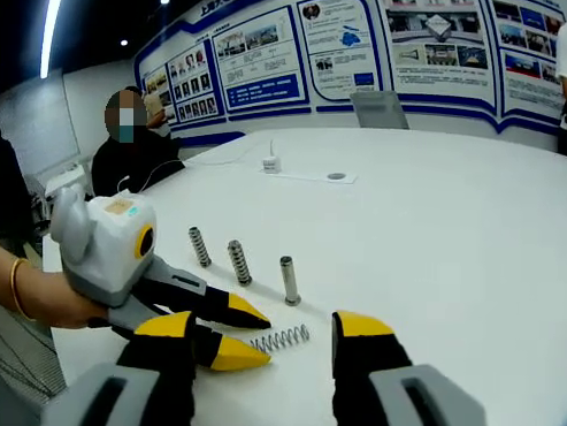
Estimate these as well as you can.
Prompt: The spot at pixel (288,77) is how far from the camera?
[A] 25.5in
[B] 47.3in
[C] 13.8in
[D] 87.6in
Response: [D]

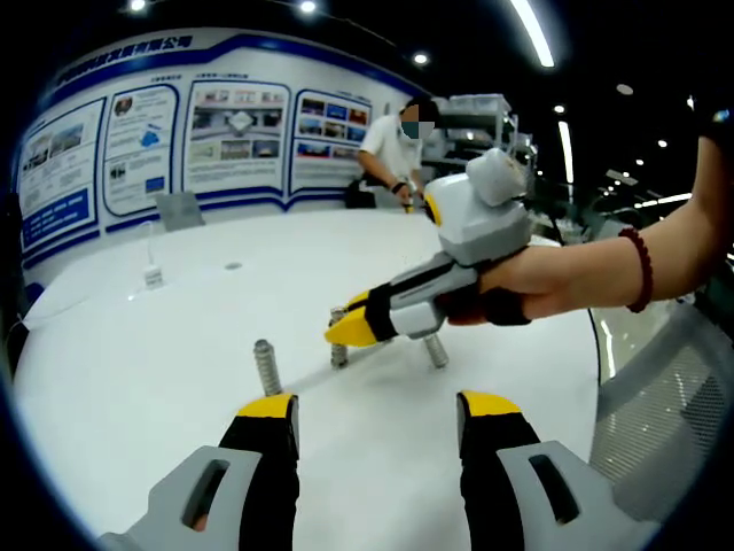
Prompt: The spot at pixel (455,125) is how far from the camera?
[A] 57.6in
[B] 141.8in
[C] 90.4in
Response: [C]

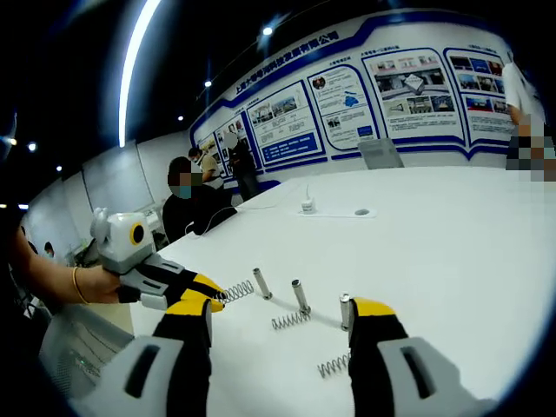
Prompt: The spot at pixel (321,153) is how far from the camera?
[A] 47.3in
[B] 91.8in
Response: [B]

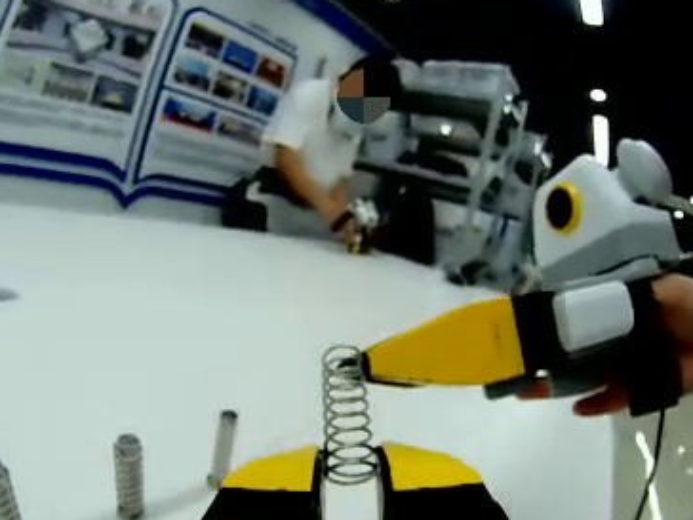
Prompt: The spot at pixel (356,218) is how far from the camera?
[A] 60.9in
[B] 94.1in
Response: [A]

